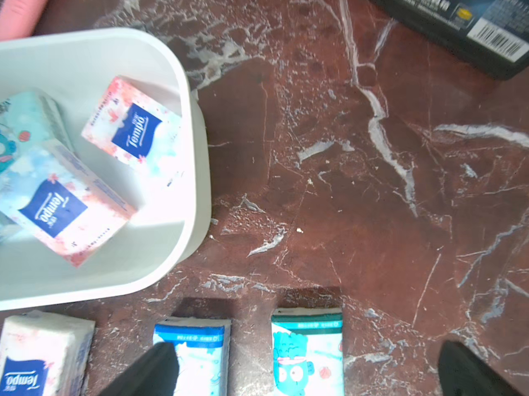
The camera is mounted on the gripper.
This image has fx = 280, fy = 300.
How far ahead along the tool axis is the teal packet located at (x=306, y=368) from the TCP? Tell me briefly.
0.064 meters along the approach axis.
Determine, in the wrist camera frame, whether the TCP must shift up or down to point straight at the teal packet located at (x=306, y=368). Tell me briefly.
Down, in the camera frame.
